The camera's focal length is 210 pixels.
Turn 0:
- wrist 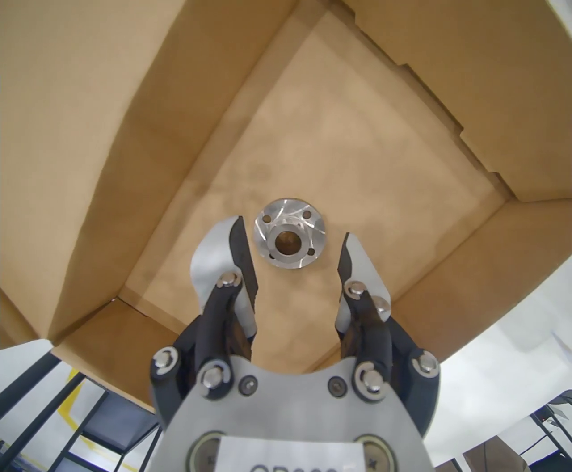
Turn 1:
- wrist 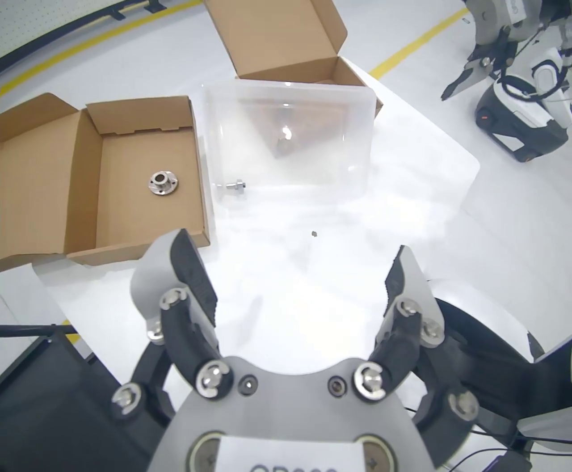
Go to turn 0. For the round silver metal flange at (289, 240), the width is 5 centimeters.
